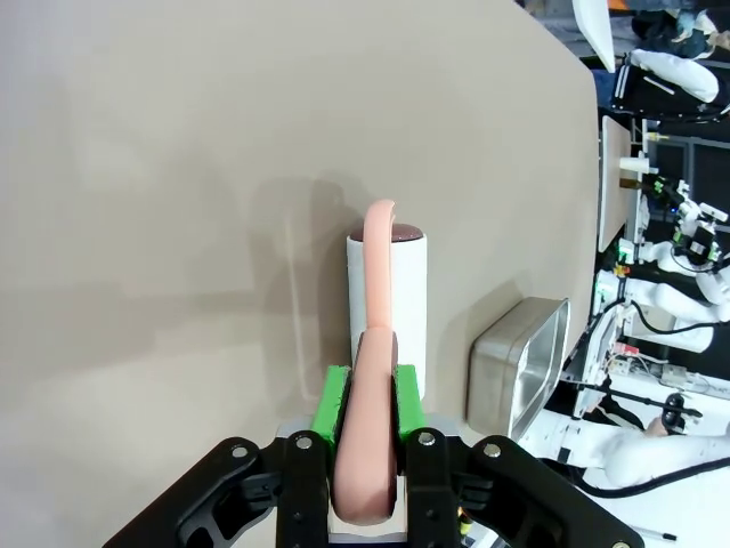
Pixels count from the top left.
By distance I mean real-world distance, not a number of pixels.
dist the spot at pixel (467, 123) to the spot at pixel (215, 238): 0.24 meters.
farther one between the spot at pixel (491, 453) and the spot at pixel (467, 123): The spot at pixel (467, 123).
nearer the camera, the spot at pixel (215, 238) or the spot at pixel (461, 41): The spot at pixel (215, 238).
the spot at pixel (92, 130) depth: 0.12 meters.
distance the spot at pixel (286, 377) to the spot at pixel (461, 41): 0.29 meters.
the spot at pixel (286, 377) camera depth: 0.22 meters.
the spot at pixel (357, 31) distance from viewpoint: 0.21 meters.
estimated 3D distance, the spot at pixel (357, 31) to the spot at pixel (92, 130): 0.16 meters.
